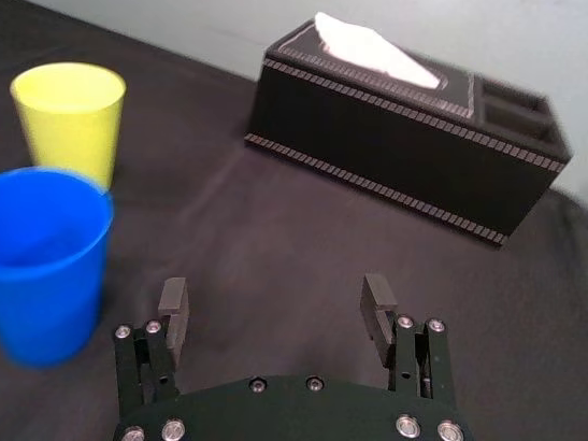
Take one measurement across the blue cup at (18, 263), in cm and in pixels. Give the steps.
Actual size ≈ 8.7 cm
Edges: (5, 352), (33, 167)
Size in pixels = √((33 - 5)² + (352 - 167)²) = 187 px
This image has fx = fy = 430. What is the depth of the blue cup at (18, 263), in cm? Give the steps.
Distance from the camera = focal length · actual size / size in pixels = 430 · 8.7 / 187 = 20.0 cm
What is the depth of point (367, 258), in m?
0.313
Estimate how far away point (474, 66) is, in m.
0.646
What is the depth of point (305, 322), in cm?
25.9
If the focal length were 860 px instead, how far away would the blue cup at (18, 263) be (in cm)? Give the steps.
Distance from the camera = focal length · actual size / size in pixels = 860 · 8.7 / 187 = 40.0 cm
